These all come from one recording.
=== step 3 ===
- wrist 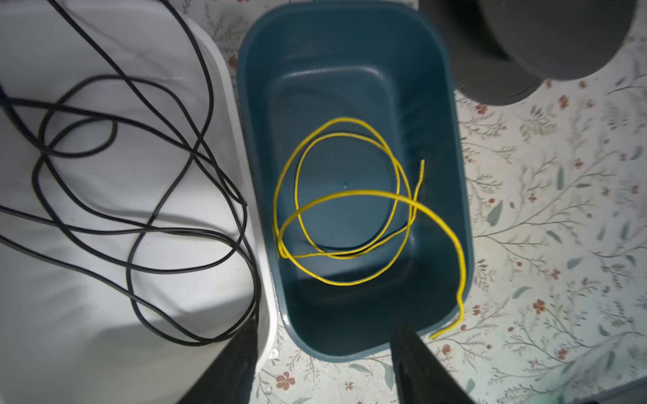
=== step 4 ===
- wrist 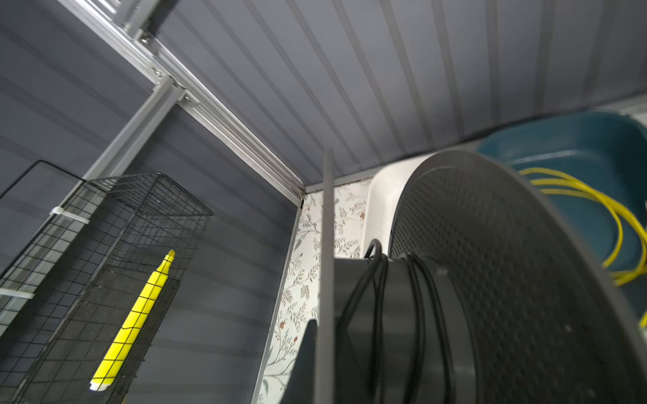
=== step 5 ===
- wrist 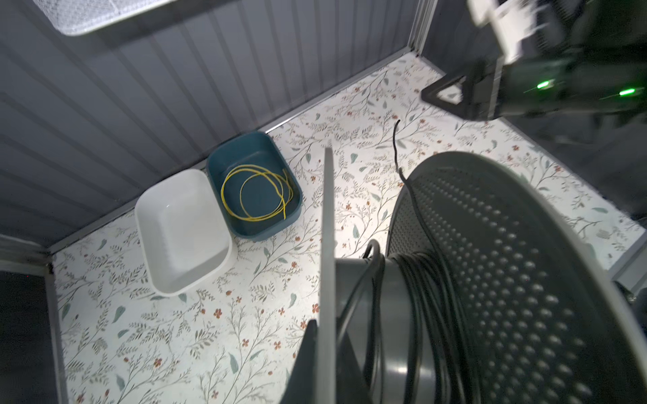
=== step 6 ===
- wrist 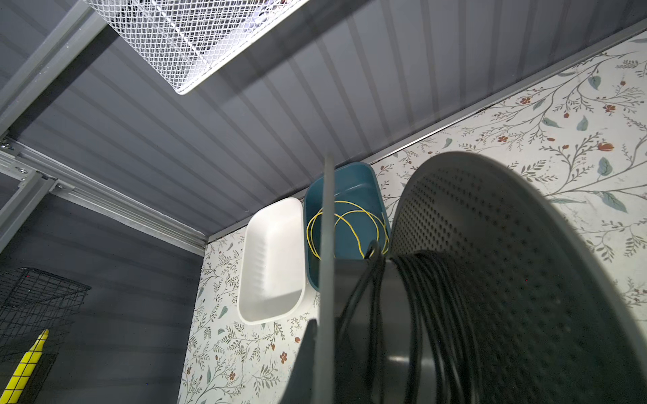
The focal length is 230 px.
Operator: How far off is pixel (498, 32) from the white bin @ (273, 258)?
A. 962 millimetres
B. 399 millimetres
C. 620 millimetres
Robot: C. 620 millimetres
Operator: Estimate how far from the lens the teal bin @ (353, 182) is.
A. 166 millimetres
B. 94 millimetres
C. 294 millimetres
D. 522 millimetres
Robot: D. 522 millimetres
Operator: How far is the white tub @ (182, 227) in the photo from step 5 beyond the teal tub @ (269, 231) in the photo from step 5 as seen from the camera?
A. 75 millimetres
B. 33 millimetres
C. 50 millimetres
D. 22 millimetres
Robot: A. 75 millimetres
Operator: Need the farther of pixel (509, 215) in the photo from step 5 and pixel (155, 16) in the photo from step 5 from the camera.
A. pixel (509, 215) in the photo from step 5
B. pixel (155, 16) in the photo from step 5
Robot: B. pixel (155, 16) in the photo from step 5
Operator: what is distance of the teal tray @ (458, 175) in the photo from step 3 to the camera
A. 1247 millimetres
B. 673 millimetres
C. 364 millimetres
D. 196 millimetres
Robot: D. 196 millimetres
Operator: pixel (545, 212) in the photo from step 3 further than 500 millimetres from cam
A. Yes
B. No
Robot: B. No
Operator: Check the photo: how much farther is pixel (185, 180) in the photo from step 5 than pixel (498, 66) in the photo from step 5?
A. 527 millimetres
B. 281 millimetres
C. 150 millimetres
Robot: B. 281 millimetres
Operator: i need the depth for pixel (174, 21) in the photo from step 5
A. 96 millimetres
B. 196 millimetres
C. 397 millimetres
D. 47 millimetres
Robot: C. 397 millimetres
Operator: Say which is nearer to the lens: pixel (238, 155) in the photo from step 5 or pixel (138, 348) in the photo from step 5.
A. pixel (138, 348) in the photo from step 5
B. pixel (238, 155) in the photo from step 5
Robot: A. pixel (138, 348) in the photo from step 5
